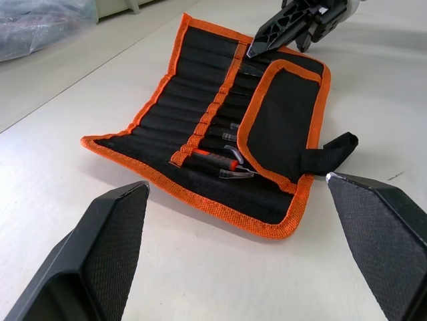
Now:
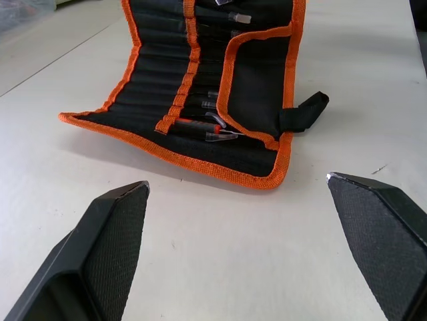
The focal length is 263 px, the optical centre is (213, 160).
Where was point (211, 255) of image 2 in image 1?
[230, 238]
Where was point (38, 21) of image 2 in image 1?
[82, 33]
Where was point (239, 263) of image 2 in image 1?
[255, 246]
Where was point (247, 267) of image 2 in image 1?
[263, 249]
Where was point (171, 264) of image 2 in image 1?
[195, 243]
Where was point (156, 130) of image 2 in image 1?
moved
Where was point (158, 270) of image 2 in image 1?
[184, 248]
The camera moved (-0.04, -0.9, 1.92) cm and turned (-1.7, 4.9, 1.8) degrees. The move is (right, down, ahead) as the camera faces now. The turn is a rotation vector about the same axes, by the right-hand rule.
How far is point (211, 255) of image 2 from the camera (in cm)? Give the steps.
Same point in image 1: (230, 238)
Lens distortion: small
Without the rotation = (230, 238) rotated by (1.7, -4.9, -1.8) degrees = (210, 229)
Disparity in y = 229 - 255 = -26 px
Pixels from centre = 229 - 160 = 69 px
Depth = (focal length * move down - pixels from centre * move ahead) / disparity = (263 * (-0.9) - 69 * 1.92) / (-26) = (-236.7 - 132.48) / (-26) = -369.18 / (-26) = 14.2 cm
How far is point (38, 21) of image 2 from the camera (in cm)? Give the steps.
Same point in image 1: (82, 33)
Lens distortion: small
Without the rotation = (82, 33) rotated by (1.7, -4.9, -1.8) degrees = (46, 21)
Disparity in x = 46 - 38 = 8 px, too small to triangulate
Depth by eye: about 35.6 cm
